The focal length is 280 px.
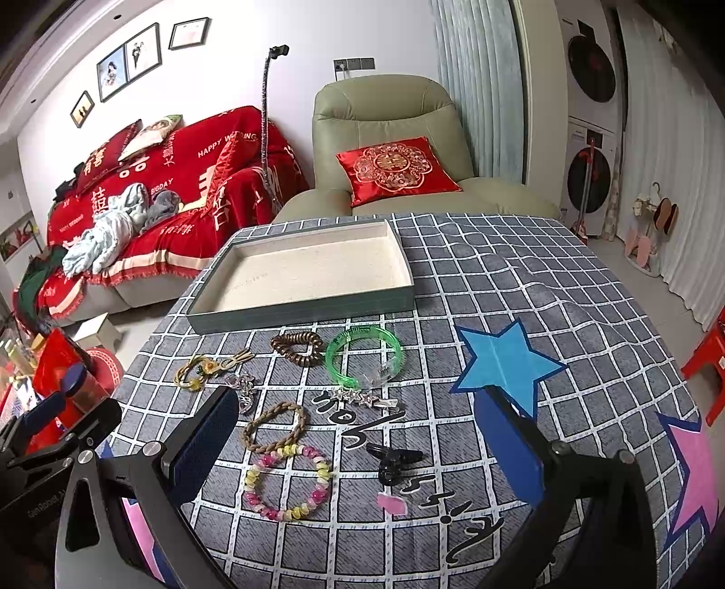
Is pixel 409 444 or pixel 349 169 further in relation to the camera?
pixel 349 169

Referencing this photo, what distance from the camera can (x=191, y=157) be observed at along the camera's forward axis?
1290 mm

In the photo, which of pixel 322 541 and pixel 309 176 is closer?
pixel 322 541

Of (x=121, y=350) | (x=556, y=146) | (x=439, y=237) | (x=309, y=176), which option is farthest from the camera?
(x=309, y=176)

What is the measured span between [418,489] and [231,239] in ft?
1.904

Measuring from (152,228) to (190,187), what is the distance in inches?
14.80

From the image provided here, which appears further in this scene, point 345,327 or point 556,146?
point 556,146

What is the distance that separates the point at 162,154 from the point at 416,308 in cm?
185.7

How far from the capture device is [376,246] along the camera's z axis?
0.458m

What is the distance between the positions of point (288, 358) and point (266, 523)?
0.167 meters

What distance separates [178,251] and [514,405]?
1.245m

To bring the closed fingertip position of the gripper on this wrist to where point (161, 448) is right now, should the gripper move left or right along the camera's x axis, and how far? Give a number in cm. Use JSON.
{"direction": "left", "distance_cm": 5.8}

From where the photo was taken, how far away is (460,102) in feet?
3.772

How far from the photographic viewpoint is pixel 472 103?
1035mm

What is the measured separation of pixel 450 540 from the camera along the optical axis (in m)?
0.135

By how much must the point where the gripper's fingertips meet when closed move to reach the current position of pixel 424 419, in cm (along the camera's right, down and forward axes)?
(5.7, 5.6, 8.8)

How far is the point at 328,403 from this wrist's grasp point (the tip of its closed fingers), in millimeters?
126

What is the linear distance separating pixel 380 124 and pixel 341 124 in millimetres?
185

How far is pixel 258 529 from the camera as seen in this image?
0.500 feet

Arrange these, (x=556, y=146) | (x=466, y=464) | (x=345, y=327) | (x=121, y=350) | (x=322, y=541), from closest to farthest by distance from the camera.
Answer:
(x=322, y=541), (x=466, y=464), (x=345, y=327), (x=556, y=146), (x=121, y=350)

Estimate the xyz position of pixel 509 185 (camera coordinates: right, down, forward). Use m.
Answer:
(0.585, -0.469, 0.869)

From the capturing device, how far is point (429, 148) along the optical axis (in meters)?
1.045

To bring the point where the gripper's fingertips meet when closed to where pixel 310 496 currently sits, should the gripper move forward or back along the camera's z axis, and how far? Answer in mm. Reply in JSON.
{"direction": "forward", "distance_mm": 46}

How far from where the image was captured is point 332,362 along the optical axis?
0.913 ft

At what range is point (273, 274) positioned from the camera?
422 mm

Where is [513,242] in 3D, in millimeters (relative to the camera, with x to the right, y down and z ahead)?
(283, -120, 433)

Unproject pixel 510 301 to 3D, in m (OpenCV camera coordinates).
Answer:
(0.199, -0.011, 0.318)
